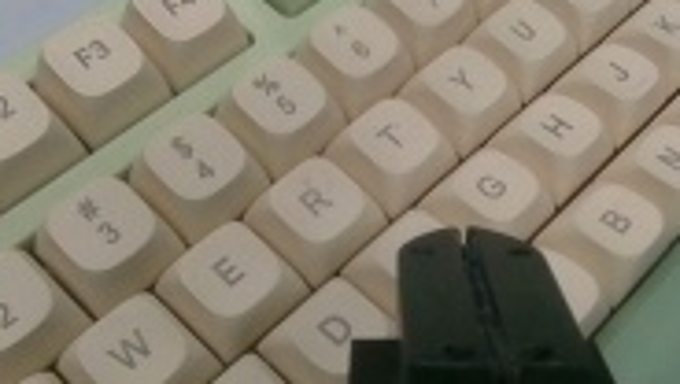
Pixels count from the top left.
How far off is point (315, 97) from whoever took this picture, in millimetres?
143 millimetres
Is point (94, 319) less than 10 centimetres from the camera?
no
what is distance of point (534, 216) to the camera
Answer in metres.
0.136 metres
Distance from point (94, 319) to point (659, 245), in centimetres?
9.4 centimetres
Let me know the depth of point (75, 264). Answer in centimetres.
12.2 centimetres
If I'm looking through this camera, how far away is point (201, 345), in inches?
4.8 inches
